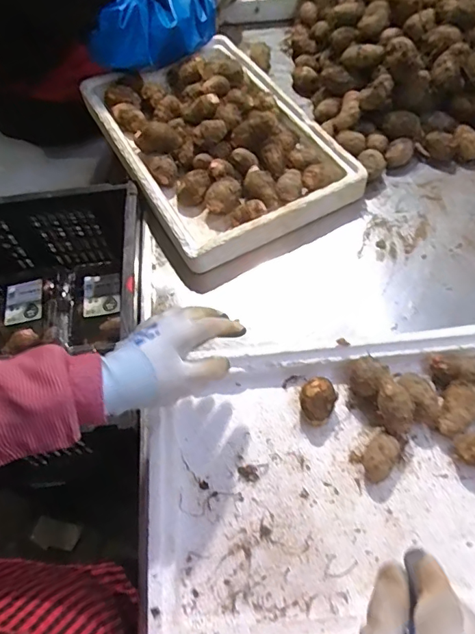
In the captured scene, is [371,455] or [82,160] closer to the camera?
[371,455]

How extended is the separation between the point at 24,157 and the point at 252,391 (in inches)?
38.92

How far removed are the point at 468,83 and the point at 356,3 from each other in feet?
0.83

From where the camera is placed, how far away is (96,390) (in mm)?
387

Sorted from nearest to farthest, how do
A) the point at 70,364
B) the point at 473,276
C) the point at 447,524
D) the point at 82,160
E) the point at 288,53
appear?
1. the point at 70,364
2. the point at 447,524
3. the point at 473,276
4. the point at 288,53
5. the point at 82,160

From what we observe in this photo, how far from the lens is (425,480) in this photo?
49.8 centimetres

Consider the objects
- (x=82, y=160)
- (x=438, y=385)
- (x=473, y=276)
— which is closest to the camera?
(x=438, y=385)

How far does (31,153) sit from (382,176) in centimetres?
90.8

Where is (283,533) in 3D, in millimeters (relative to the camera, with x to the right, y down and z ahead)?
(46, 219, 483)

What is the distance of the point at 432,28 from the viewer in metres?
0.74

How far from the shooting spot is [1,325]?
81.3 centimetres

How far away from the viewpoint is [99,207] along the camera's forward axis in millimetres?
780

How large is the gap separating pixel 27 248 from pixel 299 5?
727mm

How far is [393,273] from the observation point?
66.3 centimetres

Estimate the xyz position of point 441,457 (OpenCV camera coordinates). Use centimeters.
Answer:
(21.7, 15.0, 51.0)

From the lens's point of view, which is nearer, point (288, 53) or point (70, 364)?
point (70, 364)

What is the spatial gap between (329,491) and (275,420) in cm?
9.5

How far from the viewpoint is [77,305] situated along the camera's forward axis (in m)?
0.81

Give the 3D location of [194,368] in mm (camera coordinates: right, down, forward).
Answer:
(-39, 46, 432)

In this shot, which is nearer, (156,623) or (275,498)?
(156,623)

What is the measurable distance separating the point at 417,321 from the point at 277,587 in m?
0.36

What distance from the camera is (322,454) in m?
0.52

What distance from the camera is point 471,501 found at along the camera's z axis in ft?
1.60
